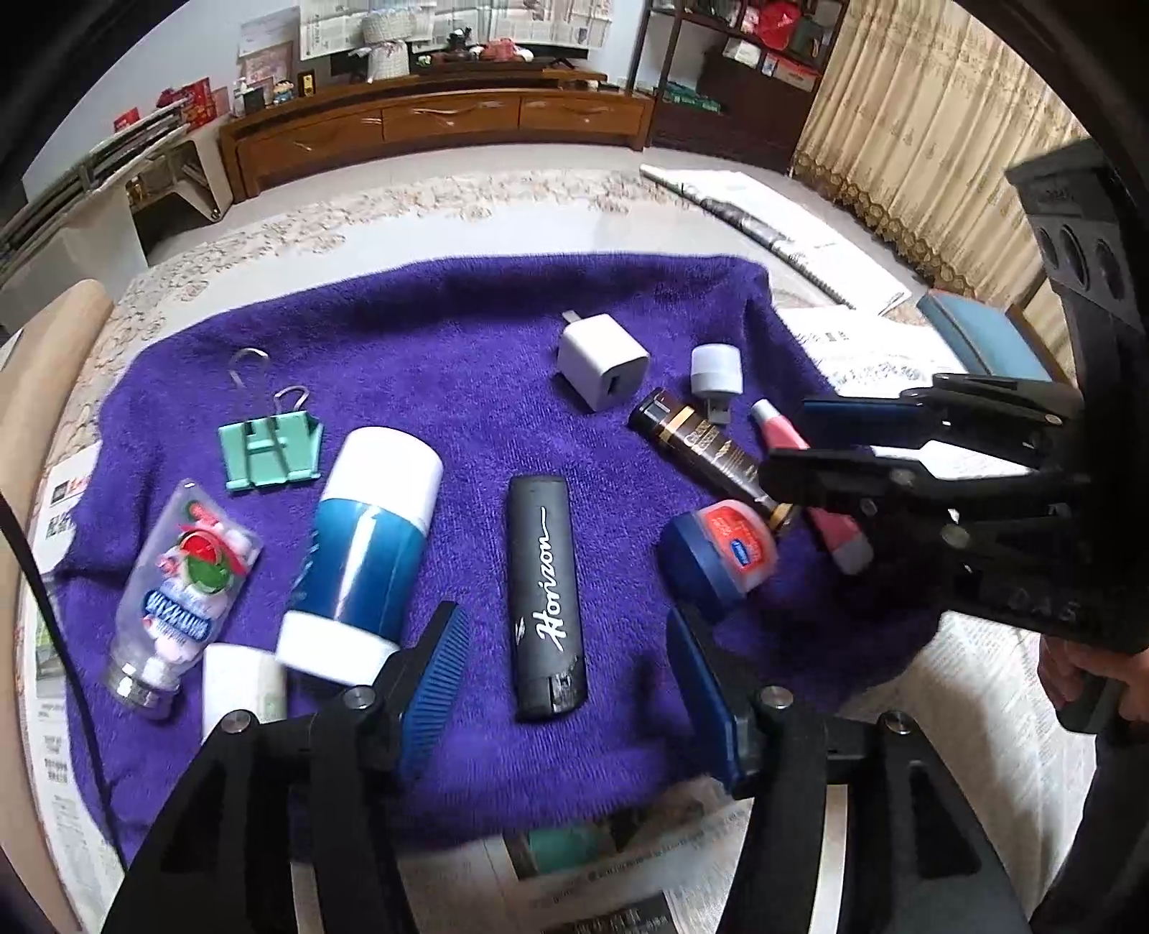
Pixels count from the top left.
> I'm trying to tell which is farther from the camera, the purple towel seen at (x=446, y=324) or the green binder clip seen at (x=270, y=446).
I think the purple towel.
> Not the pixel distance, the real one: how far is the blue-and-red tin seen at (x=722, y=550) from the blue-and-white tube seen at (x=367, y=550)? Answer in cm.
Just about 10.6 cm.
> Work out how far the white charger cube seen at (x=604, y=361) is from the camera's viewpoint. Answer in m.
Approximately 0.161 m.
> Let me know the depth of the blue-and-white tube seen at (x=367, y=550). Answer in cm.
Its depth is about 10.8 cm.
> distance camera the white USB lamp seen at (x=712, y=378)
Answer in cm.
Estimated at 17.3 cm.
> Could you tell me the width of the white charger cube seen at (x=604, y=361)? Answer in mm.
It's about 40 mm across.
